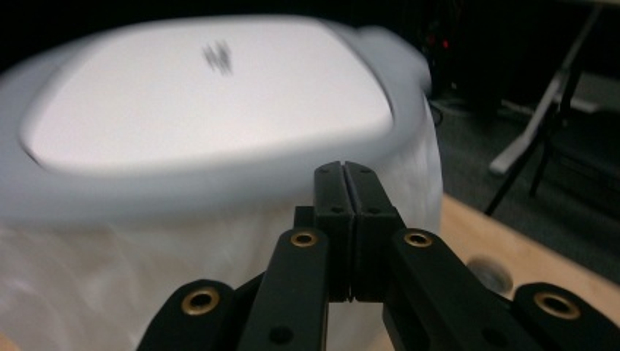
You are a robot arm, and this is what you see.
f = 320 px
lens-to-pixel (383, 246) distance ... 8 centimeters.
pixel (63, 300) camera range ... 13 centimeters.
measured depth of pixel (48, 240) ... 11 centimeters.
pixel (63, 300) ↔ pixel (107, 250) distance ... 4 centimeters.
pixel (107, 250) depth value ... 11 centimeters.
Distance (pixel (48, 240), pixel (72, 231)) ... 1 centimeter.
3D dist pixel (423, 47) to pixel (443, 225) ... 166 centimeters.
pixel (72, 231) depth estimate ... 11 centimeters.
